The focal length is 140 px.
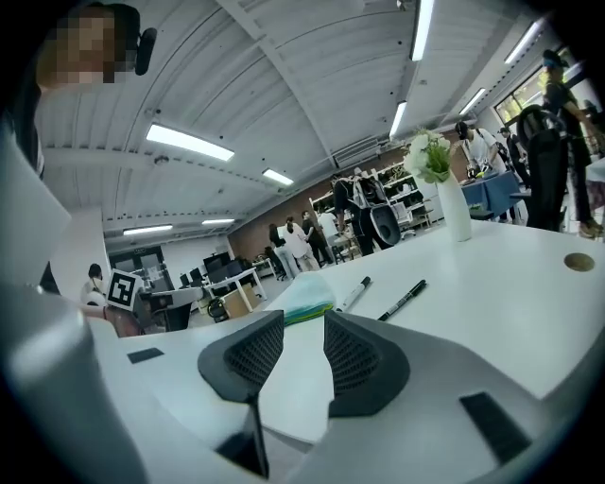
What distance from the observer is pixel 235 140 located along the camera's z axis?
1.96m

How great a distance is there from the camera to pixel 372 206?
55.09 inches

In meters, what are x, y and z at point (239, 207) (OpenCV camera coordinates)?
(-2.276, -1.206, 4.749)

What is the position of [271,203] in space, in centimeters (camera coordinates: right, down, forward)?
(-111.9, -131.7, 482.5)

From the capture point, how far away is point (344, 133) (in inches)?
111.81

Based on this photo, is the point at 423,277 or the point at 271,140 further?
the point at 271,140

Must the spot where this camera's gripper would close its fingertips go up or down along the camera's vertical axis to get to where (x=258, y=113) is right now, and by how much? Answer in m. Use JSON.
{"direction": "up", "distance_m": 1.927}

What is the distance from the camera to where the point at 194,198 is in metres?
2.95

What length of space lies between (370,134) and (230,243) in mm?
5926

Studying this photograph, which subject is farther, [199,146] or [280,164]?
[280,164]

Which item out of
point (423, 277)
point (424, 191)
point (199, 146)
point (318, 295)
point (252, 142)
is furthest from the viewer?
point (424, 191)

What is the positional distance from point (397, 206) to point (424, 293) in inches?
143.12

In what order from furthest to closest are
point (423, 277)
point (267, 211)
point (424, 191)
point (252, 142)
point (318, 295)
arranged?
point (267, 211)
point (424, 191)
point (252, 142)
point (318, 295)
point (423, 277)

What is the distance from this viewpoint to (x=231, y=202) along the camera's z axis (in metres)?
4.15

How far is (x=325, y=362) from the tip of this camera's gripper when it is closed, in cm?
14.0

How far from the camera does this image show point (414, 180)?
3148mm

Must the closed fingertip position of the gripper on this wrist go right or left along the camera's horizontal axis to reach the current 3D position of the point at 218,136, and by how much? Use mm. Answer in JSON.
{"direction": "left", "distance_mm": 1295}

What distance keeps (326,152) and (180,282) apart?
610.7 centimetres

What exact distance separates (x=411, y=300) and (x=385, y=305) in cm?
5.0

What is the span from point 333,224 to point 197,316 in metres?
4.75

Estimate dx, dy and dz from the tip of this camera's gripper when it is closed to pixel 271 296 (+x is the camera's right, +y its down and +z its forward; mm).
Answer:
(-729, 1204, 3011)

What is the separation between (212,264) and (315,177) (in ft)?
12.86

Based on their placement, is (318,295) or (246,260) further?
(246,260)

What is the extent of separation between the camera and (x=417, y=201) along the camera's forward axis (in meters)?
3.18

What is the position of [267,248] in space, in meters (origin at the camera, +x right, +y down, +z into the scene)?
(-1.135, 0.204, 4.321)

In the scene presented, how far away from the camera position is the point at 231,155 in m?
1.78

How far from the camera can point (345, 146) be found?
3433mm
